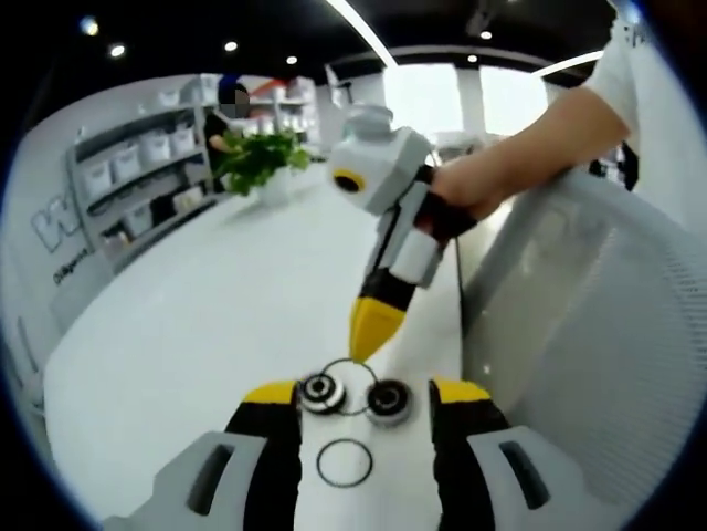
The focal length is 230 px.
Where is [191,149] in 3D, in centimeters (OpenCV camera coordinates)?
(-162.9, -117.6, 160.3)

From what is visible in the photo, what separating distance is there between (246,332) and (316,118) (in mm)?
4569

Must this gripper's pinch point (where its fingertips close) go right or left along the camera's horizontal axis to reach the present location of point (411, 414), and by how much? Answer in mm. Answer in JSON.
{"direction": "right", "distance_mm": 40}

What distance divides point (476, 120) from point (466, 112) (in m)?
0.254

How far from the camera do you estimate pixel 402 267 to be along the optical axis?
0.141 m

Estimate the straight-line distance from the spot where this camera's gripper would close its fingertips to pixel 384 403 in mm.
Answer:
68

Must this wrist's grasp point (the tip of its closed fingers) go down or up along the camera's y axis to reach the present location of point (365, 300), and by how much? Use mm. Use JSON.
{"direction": "up", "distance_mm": 40}

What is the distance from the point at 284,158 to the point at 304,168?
141 mm

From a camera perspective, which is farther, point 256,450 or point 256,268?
point 256,268

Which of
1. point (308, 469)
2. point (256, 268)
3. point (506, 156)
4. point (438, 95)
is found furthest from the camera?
point (438, 95)

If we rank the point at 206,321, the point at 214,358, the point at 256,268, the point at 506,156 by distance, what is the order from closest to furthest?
the point at 506,156 < the point at 214,358 < the point at 206,321 < the point at 256,268

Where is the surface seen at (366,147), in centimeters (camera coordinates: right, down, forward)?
(0.4, -8.7, 14.9)

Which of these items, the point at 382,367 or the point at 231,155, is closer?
the point at 382,367

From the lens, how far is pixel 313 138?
3719 mm

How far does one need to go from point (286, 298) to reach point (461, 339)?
23.9cm

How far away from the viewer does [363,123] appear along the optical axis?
146 millimetres

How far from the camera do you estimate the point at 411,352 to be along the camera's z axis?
0.225 m

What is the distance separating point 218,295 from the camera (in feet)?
1.173

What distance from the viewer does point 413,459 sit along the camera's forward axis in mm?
134

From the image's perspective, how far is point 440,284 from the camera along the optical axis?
306 millimetres

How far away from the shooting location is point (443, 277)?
0.319 meters

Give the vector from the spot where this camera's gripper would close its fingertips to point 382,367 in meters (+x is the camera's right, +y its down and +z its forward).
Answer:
(0.018, 0.035, 0.099)

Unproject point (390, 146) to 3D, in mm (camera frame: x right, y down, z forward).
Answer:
(21, -87, 147)

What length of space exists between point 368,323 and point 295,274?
0.258 m

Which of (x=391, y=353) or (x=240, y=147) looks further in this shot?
(x=240, y=147)

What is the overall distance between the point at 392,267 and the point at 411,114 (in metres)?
4.986

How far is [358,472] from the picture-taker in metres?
0.131
